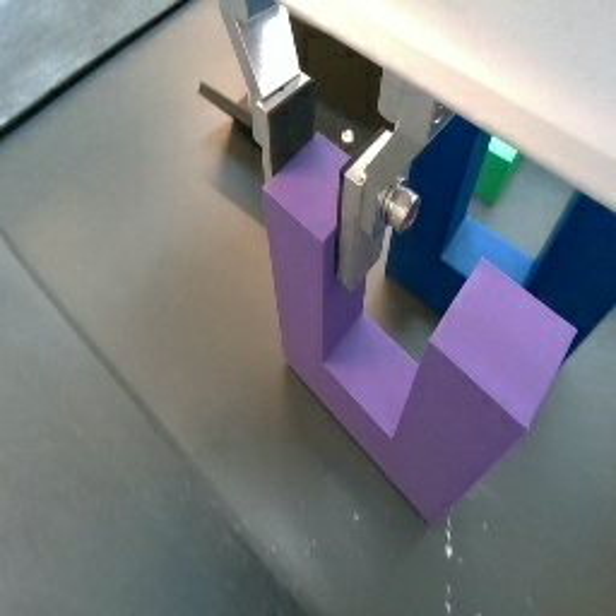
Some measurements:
Judging by eye, the surface at (56,109) is three hundred thirty-one millimetres from the camera.
The depth at the surface at (434,169) is one hundred seventy-four millimetres.
Relative to the camera, the surface at (415,270) sits at a depth of two hundred twenty-one millimetres.
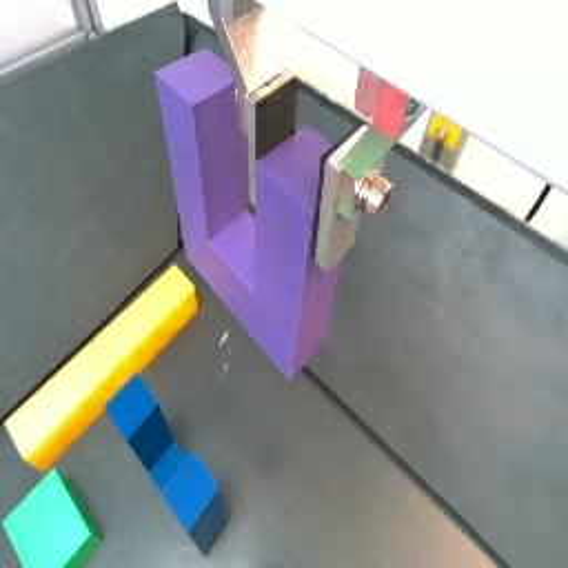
Judging by eye, the surface at (83,167) is three hundred ninety-two millimetres from the camera.
The depth at the surface at (112,54) is four hundred five millimetres.
Relative to the camera, the surface at (151,67) sits at a depth of four hundred thirty-seven millimetres.
